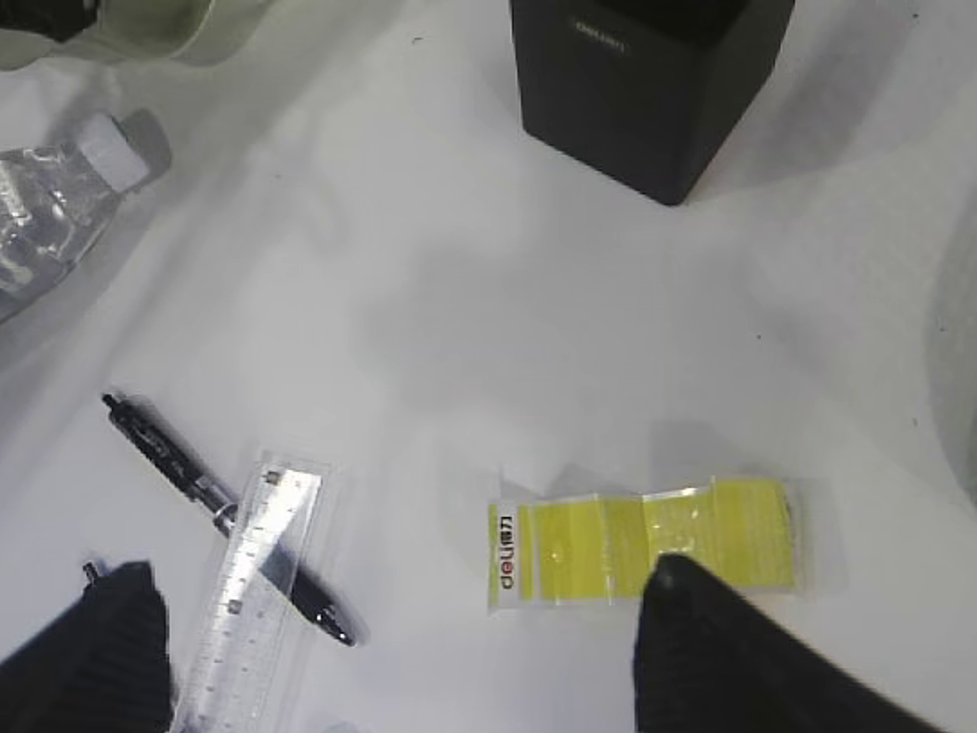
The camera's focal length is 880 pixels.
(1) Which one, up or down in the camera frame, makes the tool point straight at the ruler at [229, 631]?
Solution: down
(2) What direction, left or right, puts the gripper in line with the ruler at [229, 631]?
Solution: left
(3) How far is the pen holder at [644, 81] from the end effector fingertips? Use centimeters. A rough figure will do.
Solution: 22 centimetres
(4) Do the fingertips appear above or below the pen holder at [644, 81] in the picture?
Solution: below
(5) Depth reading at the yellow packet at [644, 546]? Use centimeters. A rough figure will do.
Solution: 32 centimetres
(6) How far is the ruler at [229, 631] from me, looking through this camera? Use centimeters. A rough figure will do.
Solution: 34 centimetres
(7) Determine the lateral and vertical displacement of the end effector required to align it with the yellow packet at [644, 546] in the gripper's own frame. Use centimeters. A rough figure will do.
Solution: right by 9 centimetres, down by 11 centimetres
